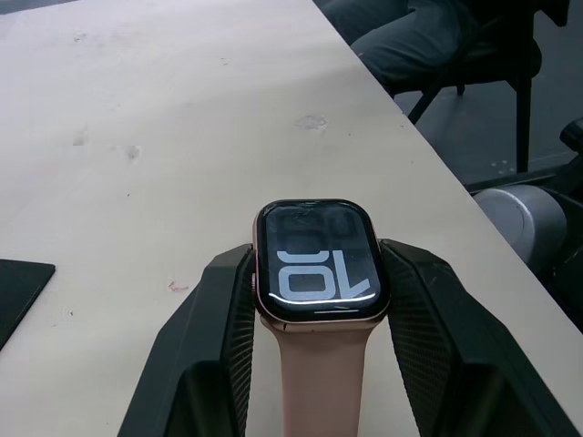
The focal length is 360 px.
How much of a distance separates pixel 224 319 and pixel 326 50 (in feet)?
1.265

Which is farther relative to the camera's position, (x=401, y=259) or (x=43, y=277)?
(x=43, y=277)

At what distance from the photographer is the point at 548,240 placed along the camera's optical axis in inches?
12.46

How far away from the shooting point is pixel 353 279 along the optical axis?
88mm

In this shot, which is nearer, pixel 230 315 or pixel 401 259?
pixel 230 315

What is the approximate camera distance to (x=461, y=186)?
0.236 metres

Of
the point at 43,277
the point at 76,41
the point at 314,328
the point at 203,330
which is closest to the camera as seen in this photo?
the point at 203,330

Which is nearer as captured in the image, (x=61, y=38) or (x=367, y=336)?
(x=367, y=336)

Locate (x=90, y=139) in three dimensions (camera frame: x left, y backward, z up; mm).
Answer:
(173, -318, 68)

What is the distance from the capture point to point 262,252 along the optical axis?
9.5 centimetres

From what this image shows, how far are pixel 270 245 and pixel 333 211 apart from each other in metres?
0.022

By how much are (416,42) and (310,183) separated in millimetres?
878

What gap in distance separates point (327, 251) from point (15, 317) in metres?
0.200

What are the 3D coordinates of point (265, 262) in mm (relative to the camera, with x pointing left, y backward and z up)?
(5, -92, -12)

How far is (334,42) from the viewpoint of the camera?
1.316 feet

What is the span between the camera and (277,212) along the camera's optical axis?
0.106 meters

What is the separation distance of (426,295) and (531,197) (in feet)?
1.093

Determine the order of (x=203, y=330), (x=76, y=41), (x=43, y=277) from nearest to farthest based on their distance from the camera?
(x=203, y=330)
(x=43, y=277)
(x=76, y=41)

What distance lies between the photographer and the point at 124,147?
11.98 inches

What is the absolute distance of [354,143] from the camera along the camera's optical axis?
0.906ft

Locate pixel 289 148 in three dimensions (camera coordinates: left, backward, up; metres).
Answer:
(-0.003, -0.278, 0.052)

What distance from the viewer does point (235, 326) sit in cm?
6.6
